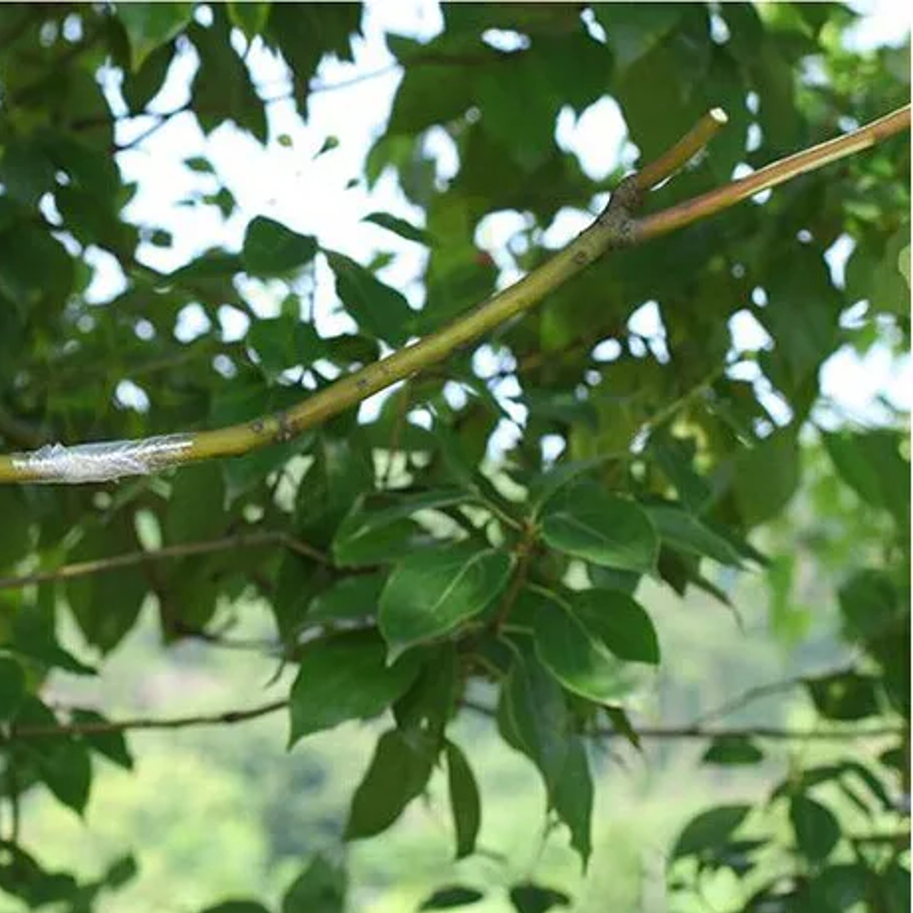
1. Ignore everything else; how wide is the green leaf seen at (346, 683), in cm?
4cm.
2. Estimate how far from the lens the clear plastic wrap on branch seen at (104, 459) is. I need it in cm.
139cm.
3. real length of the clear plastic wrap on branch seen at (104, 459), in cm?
7cm.
